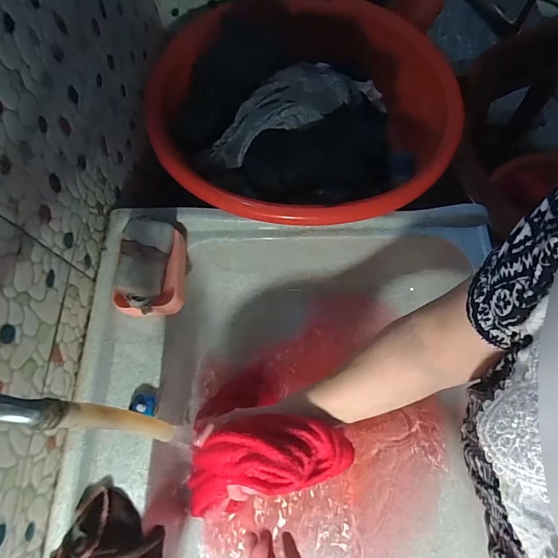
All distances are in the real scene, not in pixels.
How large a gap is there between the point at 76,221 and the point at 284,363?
15.21 inches

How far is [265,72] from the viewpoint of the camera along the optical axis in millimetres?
646

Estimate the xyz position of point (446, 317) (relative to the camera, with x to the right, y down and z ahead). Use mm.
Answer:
(156, 36, 327)

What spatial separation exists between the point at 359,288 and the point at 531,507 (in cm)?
47.7

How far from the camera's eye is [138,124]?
2.162 ft

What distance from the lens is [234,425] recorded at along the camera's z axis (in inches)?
17.27

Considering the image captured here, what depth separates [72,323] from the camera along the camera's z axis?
47.0 centimetres

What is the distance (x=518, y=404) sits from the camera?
0.228m

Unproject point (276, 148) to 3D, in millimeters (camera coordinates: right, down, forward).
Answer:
(-1, -201, 567)

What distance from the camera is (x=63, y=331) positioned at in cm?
45.1

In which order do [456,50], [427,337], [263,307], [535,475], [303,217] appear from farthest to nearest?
[456,50] → [263,307] → [303,217] → [427,337] → [535,475]

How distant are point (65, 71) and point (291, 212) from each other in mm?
325

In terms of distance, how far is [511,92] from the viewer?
761 mm

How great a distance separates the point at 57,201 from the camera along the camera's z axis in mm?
448

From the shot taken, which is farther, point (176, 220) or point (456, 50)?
point (456, 50)

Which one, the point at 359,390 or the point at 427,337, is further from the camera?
the point at 359,390

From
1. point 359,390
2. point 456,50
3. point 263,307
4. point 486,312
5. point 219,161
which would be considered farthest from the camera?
point 456,50

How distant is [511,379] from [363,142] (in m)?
0.413

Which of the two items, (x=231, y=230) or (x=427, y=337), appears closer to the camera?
(x=427, y=337)

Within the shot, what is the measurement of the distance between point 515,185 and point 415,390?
2.249 feet

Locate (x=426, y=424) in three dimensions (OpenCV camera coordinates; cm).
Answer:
(25.3, 24.7, 60.6)

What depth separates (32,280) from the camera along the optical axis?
0.401 metres

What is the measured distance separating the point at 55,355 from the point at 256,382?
0.305m
